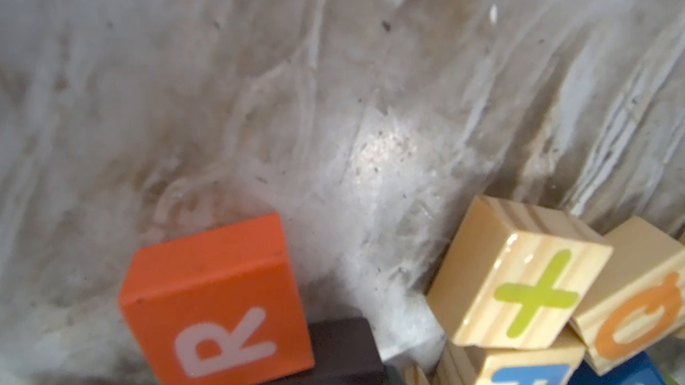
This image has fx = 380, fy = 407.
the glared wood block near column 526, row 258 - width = 0.032m.
